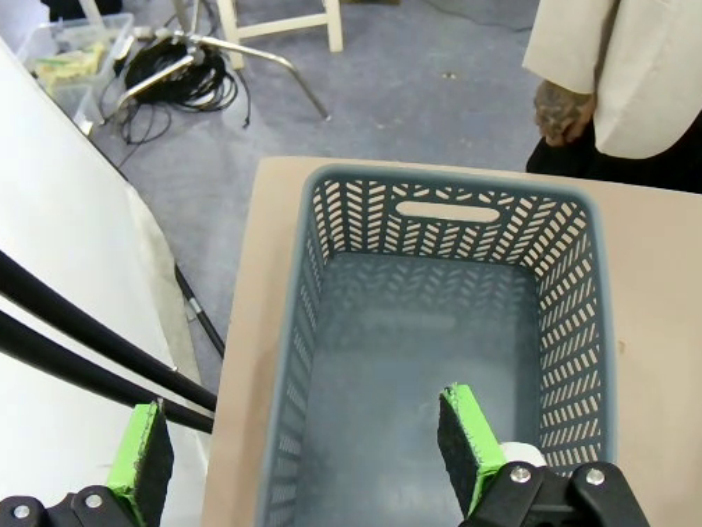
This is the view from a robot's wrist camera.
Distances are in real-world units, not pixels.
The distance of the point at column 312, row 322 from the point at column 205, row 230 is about 114.8 cm.
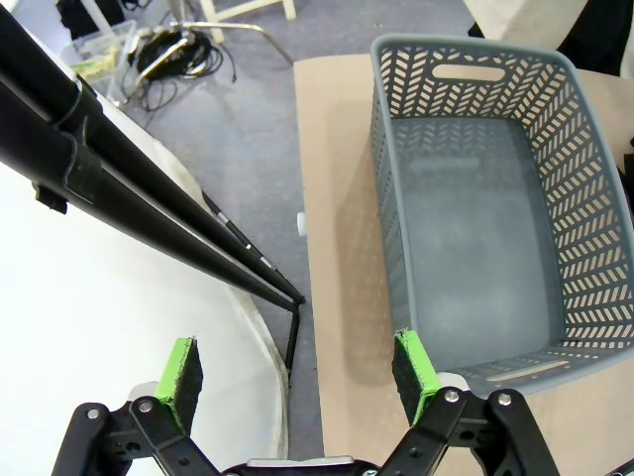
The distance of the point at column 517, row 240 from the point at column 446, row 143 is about 13.8 cm.
